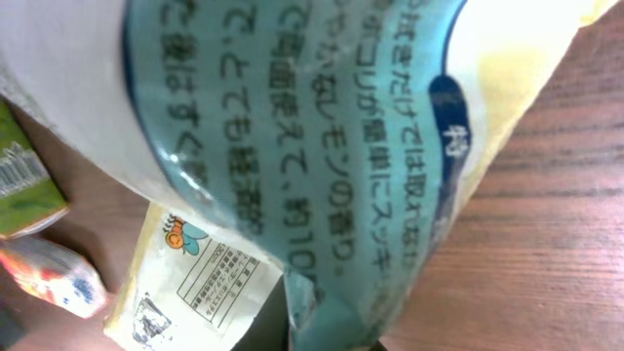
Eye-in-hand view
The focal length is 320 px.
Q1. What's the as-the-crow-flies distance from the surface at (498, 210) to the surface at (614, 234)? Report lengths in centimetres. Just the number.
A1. 3.1

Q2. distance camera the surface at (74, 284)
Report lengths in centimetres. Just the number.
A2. 23.5

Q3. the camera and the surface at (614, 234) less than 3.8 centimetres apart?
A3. No.

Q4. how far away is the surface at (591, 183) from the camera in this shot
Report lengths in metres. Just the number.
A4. 0.090

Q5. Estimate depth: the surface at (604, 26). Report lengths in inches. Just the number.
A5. 2.9

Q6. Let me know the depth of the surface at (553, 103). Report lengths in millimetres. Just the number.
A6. 85

